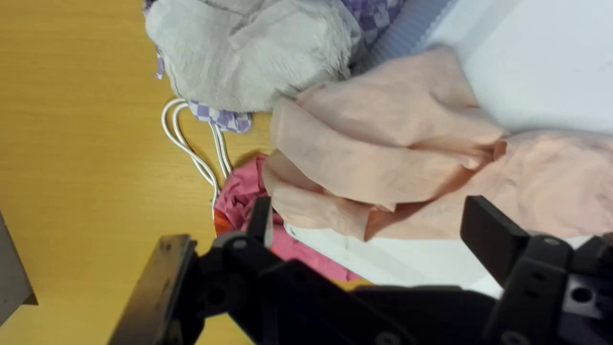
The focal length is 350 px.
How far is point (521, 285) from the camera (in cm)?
8.4
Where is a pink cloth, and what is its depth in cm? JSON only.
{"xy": [392, 147], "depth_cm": 30.5}
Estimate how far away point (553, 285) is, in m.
0.08
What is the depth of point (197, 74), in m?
0.36
